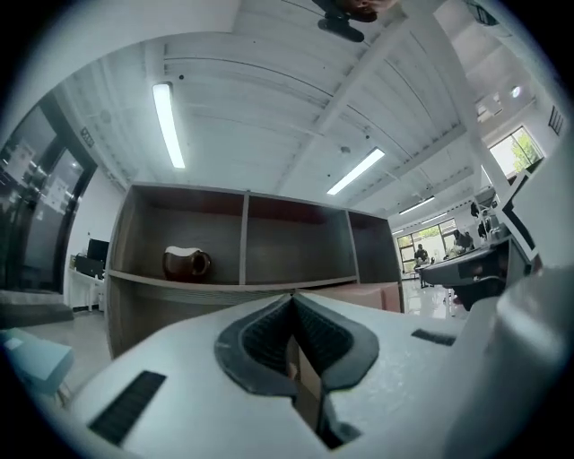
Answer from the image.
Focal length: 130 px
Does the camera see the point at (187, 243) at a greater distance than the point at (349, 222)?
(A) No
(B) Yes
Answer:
A
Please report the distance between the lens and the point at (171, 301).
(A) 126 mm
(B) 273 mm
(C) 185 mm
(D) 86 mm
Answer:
B
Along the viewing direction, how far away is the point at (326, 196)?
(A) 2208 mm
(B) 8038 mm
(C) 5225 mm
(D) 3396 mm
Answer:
D
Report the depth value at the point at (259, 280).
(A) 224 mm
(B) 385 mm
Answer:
B
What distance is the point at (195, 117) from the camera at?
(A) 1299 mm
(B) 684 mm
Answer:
A
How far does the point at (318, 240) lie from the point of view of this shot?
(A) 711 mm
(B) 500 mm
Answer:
B
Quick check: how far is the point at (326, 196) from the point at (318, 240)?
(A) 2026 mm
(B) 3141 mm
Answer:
B
